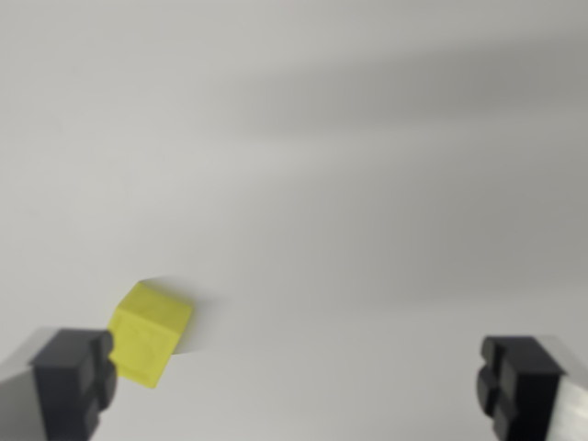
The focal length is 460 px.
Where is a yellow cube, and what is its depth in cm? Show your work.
Location: (148, 323)
Edges: (122, 376), (163, 292)
Span in pixels = sqrt((163 - 122)^2 + (376 - 292)^2) = 93 px
Real span: about 7.6 cm
Depth = focal length * real span / span in pixels = 460 * 7.6 / 93 = 37.6 cm
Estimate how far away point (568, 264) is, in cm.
42.0
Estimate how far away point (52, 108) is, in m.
0.38
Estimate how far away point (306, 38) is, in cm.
36.9
